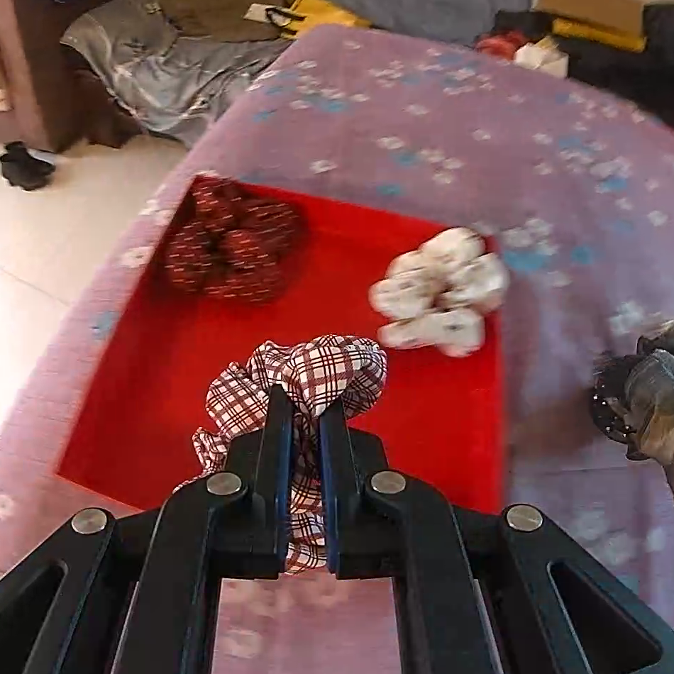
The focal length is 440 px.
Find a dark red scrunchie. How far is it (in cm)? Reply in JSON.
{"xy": [232, 254], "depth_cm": 28.8}
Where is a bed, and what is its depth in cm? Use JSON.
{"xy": [558, 151], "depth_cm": 44.7}
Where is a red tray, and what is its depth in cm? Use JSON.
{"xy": [140, 378], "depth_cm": 25.4}
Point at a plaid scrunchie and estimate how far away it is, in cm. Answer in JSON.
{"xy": [303, 378], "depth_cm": 11.6}
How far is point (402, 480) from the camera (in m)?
0.078
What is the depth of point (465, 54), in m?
0.589
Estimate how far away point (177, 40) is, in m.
1.349
